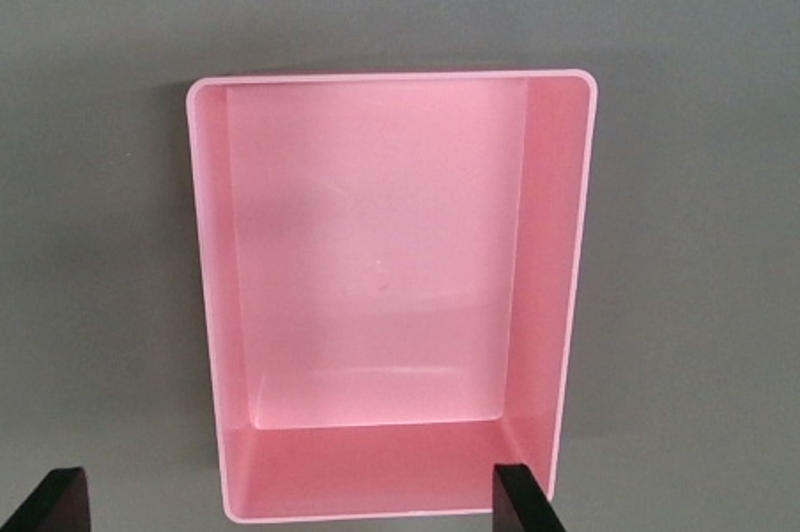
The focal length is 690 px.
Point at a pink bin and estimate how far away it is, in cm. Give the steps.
Location: (384, 280)
Edge pixels: (390, 75), (400, 515)
Apparent size = sqrt((400 - 390)^2 + (515 - 75)^2) = 440 px
Physical size: about 32.1 cm
Depth = focal length * physical size / apparent size = 690 * 32.1 / 440 = 50.3 cm
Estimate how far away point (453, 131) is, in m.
0.503
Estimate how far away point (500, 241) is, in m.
0.535
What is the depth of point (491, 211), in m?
0.526
